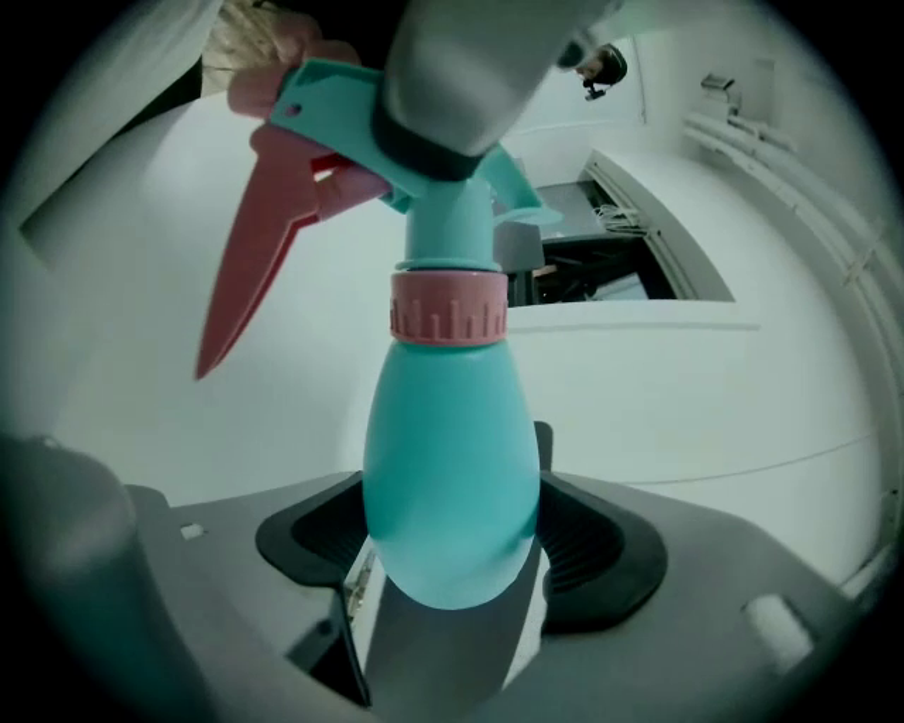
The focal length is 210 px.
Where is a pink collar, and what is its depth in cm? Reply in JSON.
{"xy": [448, 307], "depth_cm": 6.0}
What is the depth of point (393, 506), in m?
0.069
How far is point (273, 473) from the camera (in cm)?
16.8
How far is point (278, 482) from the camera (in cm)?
17.2
